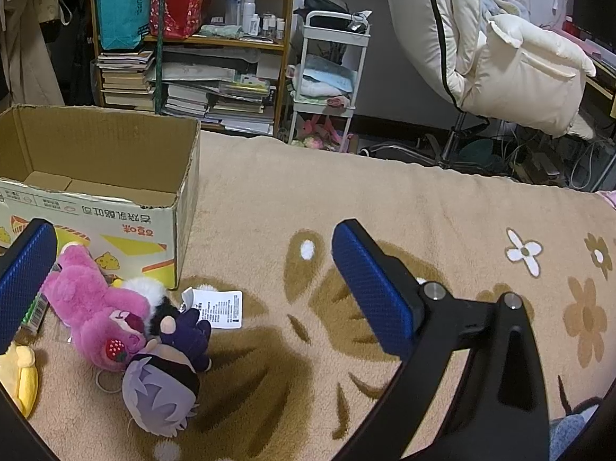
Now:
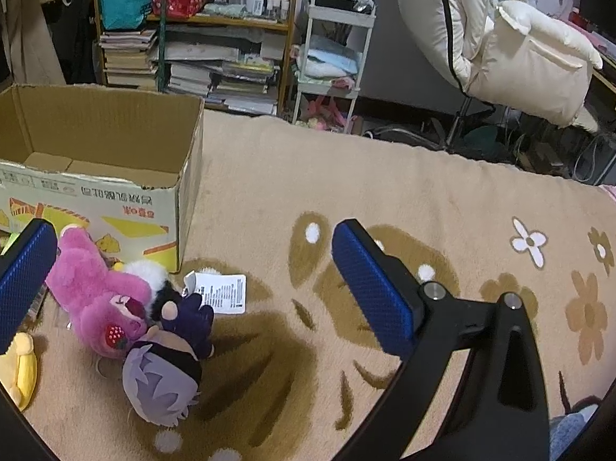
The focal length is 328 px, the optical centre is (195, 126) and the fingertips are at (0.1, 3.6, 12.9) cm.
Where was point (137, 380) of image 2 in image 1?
[137, 391]
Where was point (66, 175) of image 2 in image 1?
[67, 194]
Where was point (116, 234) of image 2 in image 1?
[116, 252]
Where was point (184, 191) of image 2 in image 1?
[181, 211]
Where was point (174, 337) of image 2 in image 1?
[172, 350]
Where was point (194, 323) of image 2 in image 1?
[192, 337]
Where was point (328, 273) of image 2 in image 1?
[323, 288]
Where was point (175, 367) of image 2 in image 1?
[174, 378]
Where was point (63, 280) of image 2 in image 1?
[64, 296]
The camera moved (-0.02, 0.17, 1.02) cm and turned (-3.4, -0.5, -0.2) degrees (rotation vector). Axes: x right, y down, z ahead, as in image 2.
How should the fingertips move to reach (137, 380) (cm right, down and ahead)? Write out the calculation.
In image 1: (137, 391)
Lens distortion: too large to triangulate
Estimated depth ≈ 15.4 cm
Right of the camera ≈ -3.5 cm
Down from the camera ≈ 15.6 cm
From the fingertips = (right, down, depth) − fingertips = (-3.5, 15.6, 15.4) − (0.1, 3.6, 12.9) = (-3.6, 12.0, 2.5) cm
Would closing now pinch that exact spot? no
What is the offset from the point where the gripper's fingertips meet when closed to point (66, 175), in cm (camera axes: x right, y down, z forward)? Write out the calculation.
In image 1: (67, 194)
Lens distortion: small
Without the rotation = (67, 194) rotated by (3.4, 0.5, 0.2) degrees = (71, 173)
Disparity in x = 71 − 66 = 5 px, too small to triangulate
Estimated depth ≈ 22.9 cm
Right of the camera ≈ -9.6 cm
Down from the camera ≈ 3.6 cm
From the fingertips = (right, down, depth) − fingertips = (-9.6, 3.6, 22.9) − (0.1, 3.6, 12.9) = (-9.7, 0.0, 10.0) cm
Would closing now pinch that exact spot? no
